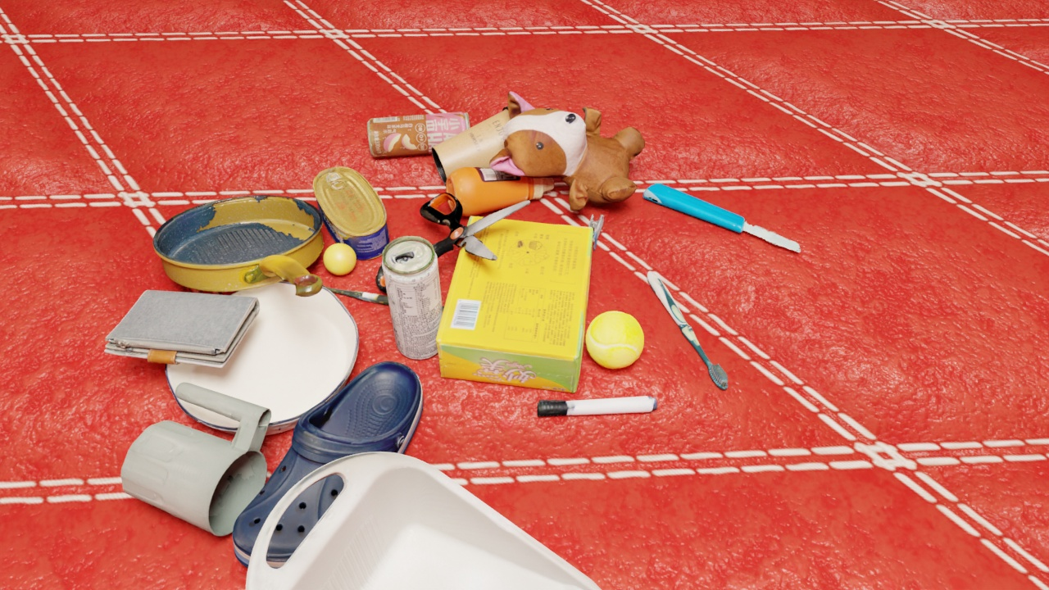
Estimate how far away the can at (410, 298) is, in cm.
82.8
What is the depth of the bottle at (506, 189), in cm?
102.8
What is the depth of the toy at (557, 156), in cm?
99.2
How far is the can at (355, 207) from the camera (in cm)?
99.6
